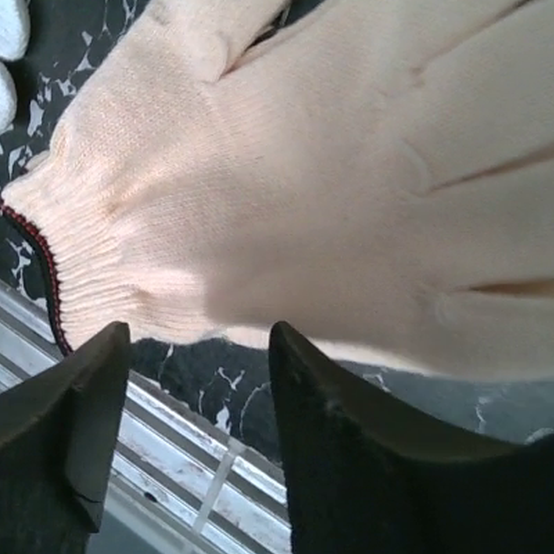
fingertip-to-red-edged cuff near (72,256) lateral offset (millimeters; count right as positive): -48
gripper advance needed to reach the red-edged cuff near (72,256) (millimeters): 51
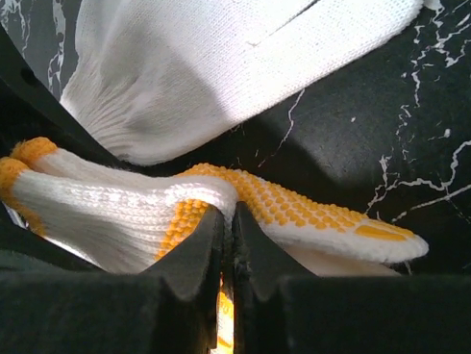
fingertip-to-plain white knit glove near (247,13) lateral offset (millimeters; use signs: + is right): 6
gripper advance needed to reach the plain white knit glove near (247,13) (millimeters): 59
